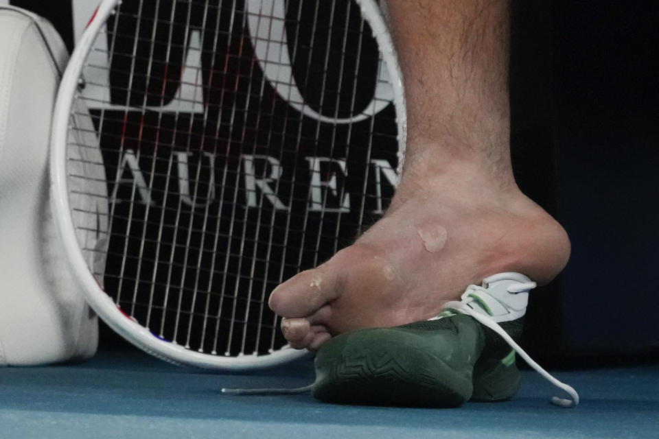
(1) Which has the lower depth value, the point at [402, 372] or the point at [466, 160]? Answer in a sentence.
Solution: Of the point at [402, 372] and the point at [466, 160], the shallower in depth is the point at [402, 372].
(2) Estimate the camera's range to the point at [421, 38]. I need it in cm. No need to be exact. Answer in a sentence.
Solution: From the viewpoint of this photo, the point at [421, 38] is 135 centimeters away.
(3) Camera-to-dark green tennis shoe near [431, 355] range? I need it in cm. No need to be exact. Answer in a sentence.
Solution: The dark green tennis shoe near [431, 355] is at a depth of 104 centimeters.
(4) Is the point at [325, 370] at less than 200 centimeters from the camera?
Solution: Yes
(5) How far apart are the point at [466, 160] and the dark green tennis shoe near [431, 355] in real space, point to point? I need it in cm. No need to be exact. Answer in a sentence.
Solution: Going straight from the point at [466, 160] to the dark green tennis shoe near [431, 355] covers 30 centimeters.
